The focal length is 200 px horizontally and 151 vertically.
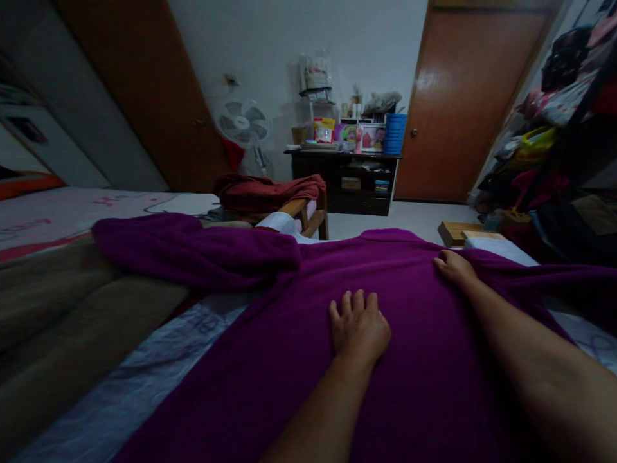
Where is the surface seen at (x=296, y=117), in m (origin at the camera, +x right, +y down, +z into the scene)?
(-0.085, -1.205, 1.646)

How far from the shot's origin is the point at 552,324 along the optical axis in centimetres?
22.2

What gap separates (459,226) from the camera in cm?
93.2

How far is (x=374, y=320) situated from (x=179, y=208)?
111.3 centimetres

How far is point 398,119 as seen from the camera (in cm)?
123.3

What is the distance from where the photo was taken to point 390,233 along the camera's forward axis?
0.570 meters

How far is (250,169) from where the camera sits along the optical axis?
238.9cm

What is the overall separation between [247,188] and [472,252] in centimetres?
72.9

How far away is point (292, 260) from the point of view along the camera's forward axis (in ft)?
1.424

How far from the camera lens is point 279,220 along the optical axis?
556 mm

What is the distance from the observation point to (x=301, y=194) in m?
0.723

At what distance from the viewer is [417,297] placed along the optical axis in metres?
0.368

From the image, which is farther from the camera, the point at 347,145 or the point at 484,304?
the point at 347,145

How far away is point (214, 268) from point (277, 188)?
0.491 m

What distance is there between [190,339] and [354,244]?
14.98 inches

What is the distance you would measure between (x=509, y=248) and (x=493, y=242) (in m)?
0.044

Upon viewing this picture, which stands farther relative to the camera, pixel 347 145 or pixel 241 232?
pixel 347 145

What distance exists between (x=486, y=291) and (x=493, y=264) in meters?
0.137

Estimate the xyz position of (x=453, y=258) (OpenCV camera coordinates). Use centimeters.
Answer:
(34.1, 8.7, 40.8)

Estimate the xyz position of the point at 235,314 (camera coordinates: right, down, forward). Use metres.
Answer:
(-0.121, 0.192, 0.400)
